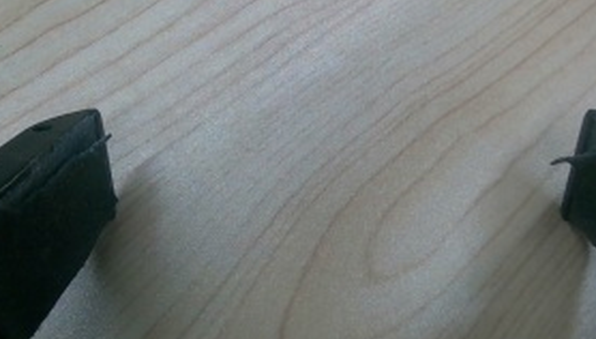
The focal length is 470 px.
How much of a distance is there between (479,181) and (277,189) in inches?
1.70

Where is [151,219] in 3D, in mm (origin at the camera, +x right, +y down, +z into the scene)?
(-30, 10, 97)

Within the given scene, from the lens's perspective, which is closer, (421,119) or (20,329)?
(20,329)

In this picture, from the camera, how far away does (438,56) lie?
0.360 feet

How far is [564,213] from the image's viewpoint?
0.096m

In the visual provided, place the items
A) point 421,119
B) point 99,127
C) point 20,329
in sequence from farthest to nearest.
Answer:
point 421,119, point 99,127, point 20,329

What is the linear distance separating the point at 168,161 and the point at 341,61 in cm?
4.6

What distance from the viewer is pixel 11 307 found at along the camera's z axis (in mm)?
62

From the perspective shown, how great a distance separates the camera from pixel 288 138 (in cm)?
10.3

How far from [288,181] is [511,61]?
61 mm

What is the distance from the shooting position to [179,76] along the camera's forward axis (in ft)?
0.354

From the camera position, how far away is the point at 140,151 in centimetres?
10.2

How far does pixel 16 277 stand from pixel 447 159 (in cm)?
8.2

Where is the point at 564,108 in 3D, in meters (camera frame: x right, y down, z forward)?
(0.062, -0.014, 0.106)

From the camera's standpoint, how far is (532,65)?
10.9 centimetres

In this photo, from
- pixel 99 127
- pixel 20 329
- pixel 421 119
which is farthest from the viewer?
pixel 421 119

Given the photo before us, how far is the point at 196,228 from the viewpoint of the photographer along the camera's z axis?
97 mm

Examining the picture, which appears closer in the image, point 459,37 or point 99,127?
point 99,127

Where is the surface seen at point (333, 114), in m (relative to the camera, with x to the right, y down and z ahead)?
(0.008, -0.012, 0.105)

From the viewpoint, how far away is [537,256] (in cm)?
9.5

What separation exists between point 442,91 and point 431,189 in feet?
0.080

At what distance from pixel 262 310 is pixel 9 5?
0.097 m
